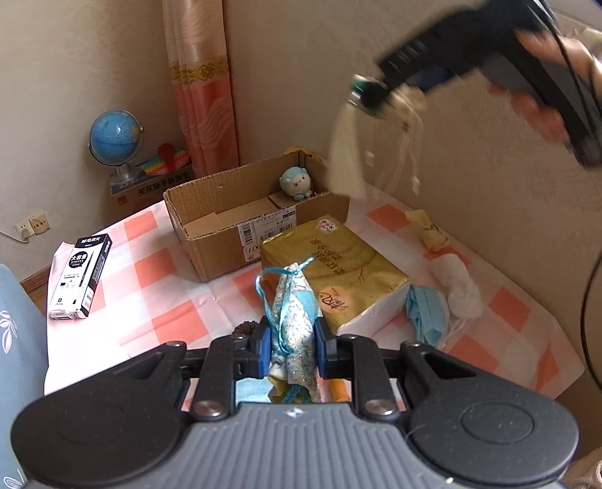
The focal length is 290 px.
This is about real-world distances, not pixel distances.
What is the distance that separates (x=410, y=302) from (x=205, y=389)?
0.267 m

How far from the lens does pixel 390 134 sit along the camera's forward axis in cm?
43.3

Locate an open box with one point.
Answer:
[235, 223]

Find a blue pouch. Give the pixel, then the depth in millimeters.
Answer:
(293, 323), 130 millimeters

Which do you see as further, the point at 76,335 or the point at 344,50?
the point at 344,50

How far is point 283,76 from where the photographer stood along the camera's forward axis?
589 mm

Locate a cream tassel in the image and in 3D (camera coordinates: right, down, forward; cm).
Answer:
(346, 160), at (3.6, -6.8, 22.5)

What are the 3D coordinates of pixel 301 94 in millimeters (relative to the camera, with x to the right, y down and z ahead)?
(1, -327, 572)

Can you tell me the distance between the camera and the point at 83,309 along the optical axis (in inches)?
11.24

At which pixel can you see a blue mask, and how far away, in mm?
[425, 315], 263 mm

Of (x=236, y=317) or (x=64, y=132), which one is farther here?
(x=64, y=132)

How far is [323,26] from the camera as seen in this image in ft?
1.390

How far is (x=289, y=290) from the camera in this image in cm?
14.1

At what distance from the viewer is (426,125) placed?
1.214 feet

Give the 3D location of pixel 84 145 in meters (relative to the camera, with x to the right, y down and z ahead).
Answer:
(-0.874, -0.413, 0.883)

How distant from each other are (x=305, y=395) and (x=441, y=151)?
37.9 centimetres

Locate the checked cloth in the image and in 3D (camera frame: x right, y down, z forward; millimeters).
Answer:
(173, 296), at (-154, 62, 323)

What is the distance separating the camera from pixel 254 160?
0.896 m

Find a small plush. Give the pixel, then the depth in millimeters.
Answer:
[295,183], 435 millimeters

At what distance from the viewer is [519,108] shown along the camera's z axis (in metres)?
0.147

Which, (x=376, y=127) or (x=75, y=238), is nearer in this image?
(x=376, y=127)

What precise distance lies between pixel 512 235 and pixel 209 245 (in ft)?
1.276

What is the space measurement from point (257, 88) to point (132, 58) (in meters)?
0.639
